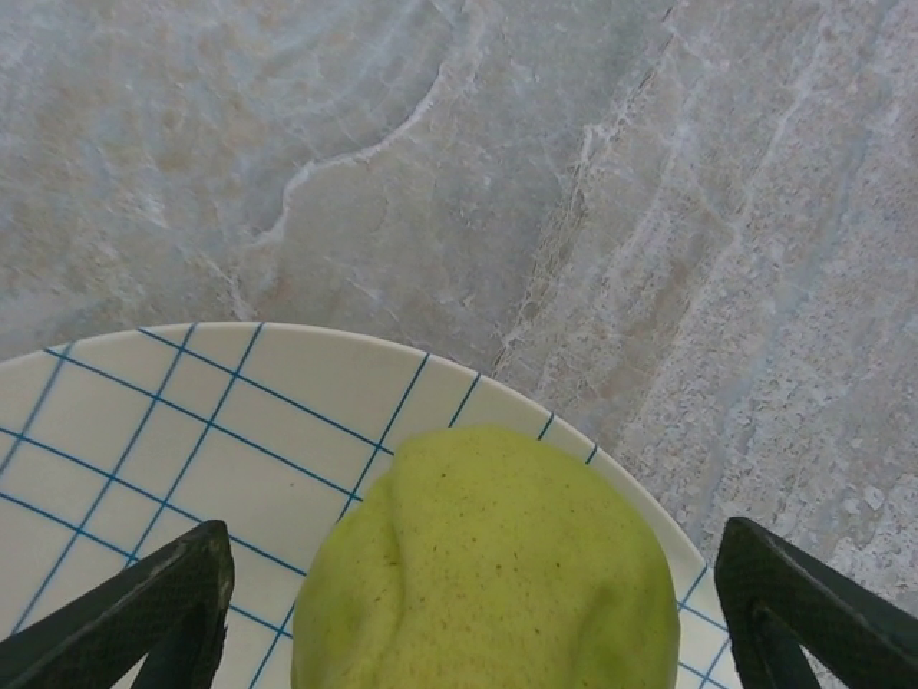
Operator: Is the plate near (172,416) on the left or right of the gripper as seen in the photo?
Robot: In this image, the plate near (172,416) sits on the gripper's left.
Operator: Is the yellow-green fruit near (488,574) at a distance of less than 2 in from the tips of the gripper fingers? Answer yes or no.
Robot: yes
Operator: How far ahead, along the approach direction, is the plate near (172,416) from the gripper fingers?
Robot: Along the gripper's pointing direction, the plate near (172,416) lies ahead of the fingertips by 32 mm.
